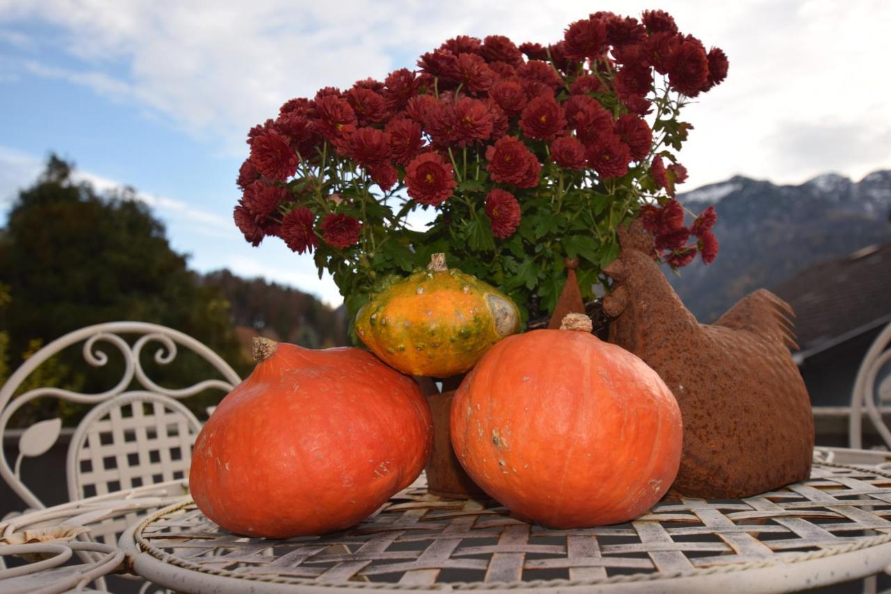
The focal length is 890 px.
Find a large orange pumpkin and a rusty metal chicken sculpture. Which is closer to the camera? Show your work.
Large orange pumpkin: at (310, 442), depth ≈ 68.5 cm
Rusty metal chicken sculpture: at (718, 379), depth ≈ 76.8 cm
Comparison: 68.5 < 76.8
Answer: large orange pumpkin
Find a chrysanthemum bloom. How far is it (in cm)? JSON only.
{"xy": [689, 69], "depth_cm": 83.7}
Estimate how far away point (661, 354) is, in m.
0.78
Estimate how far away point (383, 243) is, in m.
0.83
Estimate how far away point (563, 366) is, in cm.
67.3
